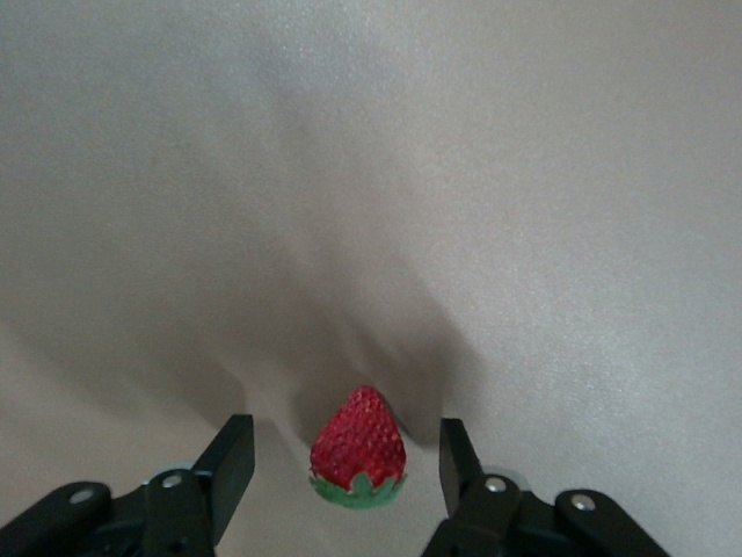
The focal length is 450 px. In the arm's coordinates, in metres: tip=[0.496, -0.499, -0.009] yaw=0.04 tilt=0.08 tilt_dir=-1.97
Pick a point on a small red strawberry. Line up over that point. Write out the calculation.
Small red strawberry: at (359, 458)
Spot straight below the gripper: (346, 453)
Offset right in the image ≈ 0.007 m
Offset up in the image ≈ 0.016 m
Image right, in the arm's axes = (cos(yaw), sin(yaw)) = (cos(0.04), sin(0.04)) = (0.999, 0.040)
Image up, in the arm's axes = (-sin(yaw), cos(yaw)) = (-0.040, 0.999)
Move = offset right × image right + offset up × image up = 0.007 × (0.999, 0.040) + 0.016 × (-0.040, 0.999) = (0.006, 0.016) m
Goal = tip + move = (0.496, -0.499) + (0.006, 0.016) = (0.502, -0.483) m
Distance to move = √(0.006² + 0.016²) = 0.017 m
Lined up already (within 0.02 m)? 0.017 < 0.02, so yes
